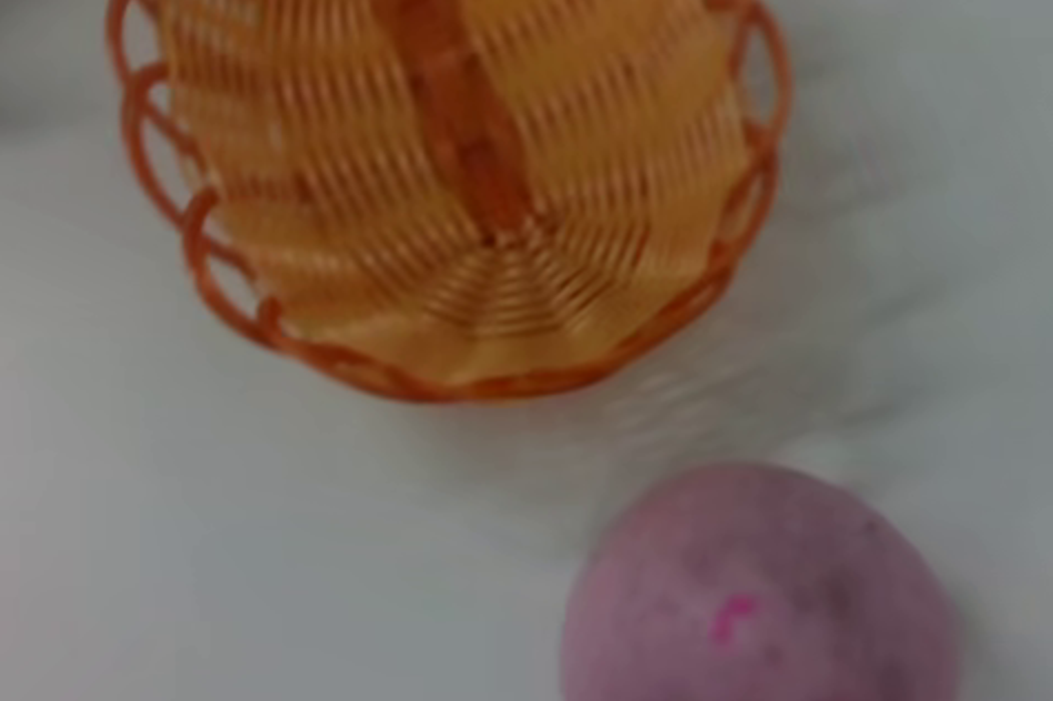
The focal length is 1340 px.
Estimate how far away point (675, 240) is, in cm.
26.2
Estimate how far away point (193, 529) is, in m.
0.27
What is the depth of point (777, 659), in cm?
20.0
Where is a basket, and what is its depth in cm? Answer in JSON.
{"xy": [448, 85], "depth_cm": 29.6}
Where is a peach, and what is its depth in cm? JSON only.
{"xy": [761, 653], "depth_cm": 20.1}
